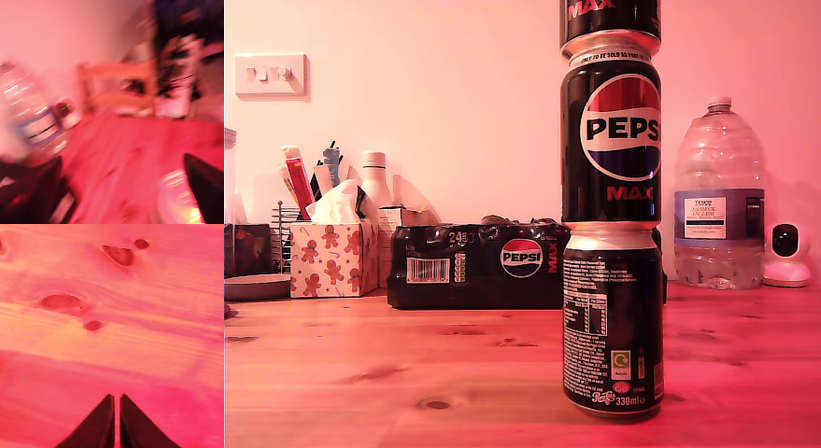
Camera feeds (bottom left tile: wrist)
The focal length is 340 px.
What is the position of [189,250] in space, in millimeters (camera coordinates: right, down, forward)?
(77, -85, 336)

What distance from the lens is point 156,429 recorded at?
0.101 m

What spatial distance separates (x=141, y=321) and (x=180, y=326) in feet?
0.108

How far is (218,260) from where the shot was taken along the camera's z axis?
327mm

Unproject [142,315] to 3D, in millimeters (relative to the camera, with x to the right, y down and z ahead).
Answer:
(26, -18, 293)

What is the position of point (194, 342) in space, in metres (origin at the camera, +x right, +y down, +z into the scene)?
(0.067, 0.005, 0.276)

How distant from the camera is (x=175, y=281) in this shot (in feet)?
1.031

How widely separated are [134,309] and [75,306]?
52 mm

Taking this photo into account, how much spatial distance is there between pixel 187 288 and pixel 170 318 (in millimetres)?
39

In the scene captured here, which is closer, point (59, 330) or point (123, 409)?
point (123, 409)

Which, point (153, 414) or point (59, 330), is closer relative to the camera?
point (153, 414)

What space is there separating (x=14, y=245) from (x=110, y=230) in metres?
0.102

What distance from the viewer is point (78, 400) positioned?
0.826ft

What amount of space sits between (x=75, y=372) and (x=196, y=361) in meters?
0.095

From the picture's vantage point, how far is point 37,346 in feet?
0.920

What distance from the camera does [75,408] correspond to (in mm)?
248

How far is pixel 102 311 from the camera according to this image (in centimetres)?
29.8

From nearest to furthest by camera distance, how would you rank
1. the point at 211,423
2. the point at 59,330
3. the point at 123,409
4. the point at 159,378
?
the point at 123,409
the point at 211,423
the point at 159,378
the point at 59,330

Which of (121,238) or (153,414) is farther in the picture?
(121,238)

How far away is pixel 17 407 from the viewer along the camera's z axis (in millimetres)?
251

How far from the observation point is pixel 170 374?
0.854 feet

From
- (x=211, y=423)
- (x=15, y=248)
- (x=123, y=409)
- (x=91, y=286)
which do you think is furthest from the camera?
(x=15, y=248)

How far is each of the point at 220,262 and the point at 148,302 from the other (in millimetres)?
85
